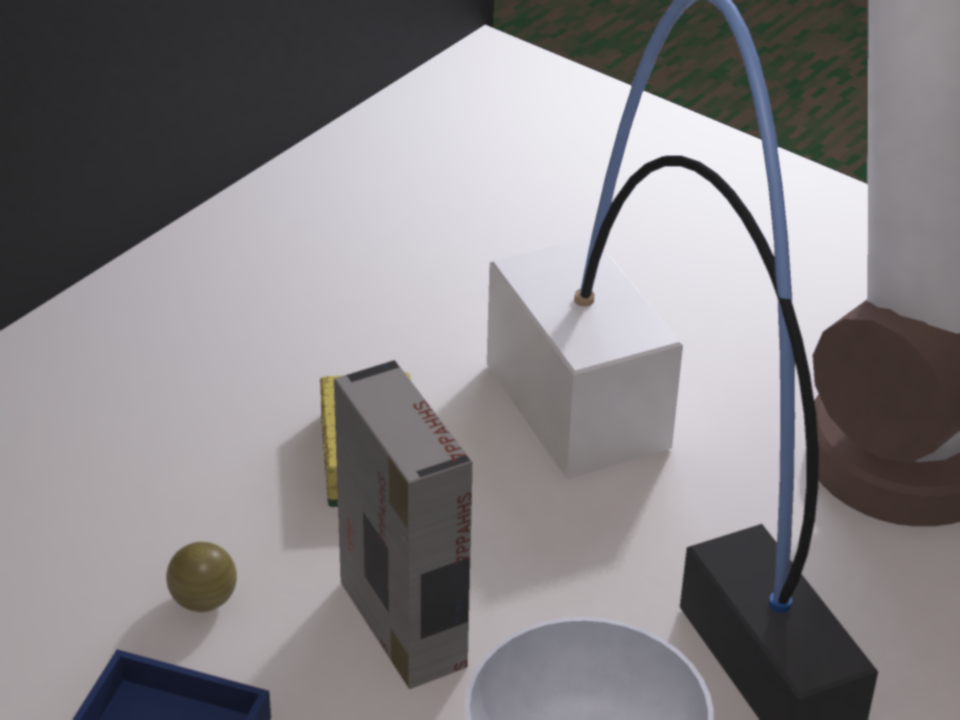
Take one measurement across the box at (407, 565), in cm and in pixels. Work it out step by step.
True size ≈ 19.0 cm
Opposite edges: (401, 368), (412, 687)
Size in the image = sqrt((412 - 401)^2 + (687 - 368)^2) = 319 px
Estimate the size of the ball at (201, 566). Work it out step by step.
True size ≈ 4.2 cm
Opposite edges: (201, 541), (201, 611)
Size in the image = 611 - 541 = 70 px
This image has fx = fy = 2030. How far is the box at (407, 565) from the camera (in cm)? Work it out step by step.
Distance = focal length * true size / size in the image = 2030 * 19.0 / 319 = 120.9 cm
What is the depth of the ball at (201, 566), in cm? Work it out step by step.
Distance = focal length * true size / size in the image = 2030 * 4.2 / 70 = 121.8 cm
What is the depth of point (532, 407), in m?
1.359
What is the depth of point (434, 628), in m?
1.170
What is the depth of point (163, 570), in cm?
126.4
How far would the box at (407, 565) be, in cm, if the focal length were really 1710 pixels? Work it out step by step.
Distance = focal length * true size / size in the image = 1710 * 19.0 / 319 = 101.8 cm
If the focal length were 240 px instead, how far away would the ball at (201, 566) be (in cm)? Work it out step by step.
Distance = focal length * true size / size in the image = 240 * 4.2 / 70 = 14.4 cm
